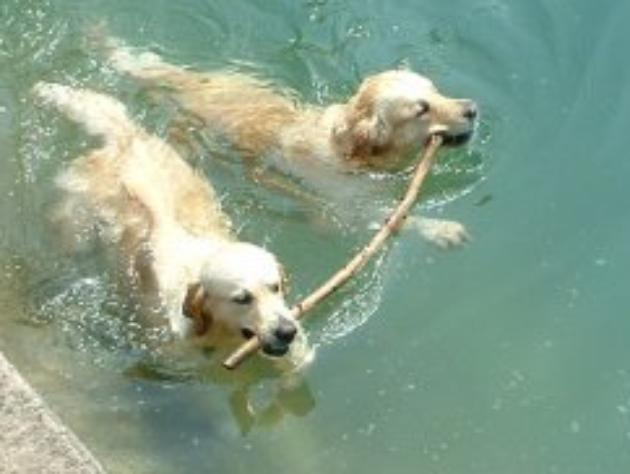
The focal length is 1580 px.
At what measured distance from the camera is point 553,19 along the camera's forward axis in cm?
755

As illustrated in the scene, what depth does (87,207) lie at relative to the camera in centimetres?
665

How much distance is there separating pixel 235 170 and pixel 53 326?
1300 millimetres

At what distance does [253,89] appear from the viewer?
7.37 metres

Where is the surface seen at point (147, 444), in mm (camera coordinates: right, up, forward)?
(-586, -728, 5702)

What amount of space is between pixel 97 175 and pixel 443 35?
192cm

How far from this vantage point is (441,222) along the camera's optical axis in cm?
660

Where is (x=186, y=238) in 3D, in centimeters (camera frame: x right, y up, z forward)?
(-50, 0, 629)

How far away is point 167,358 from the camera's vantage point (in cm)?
607

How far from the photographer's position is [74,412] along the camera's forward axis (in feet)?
18.9

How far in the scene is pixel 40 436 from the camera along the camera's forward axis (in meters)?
4.27

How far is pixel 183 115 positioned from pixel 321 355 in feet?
5.68

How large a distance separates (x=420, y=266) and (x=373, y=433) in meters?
0.97

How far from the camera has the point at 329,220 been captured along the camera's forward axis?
6857mm

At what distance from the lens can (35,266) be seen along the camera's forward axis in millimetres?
6548

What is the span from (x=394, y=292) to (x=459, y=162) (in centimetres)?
90

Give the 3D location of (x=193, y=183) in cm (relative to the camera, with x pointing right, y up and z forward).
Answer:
(-51, 23, 688)
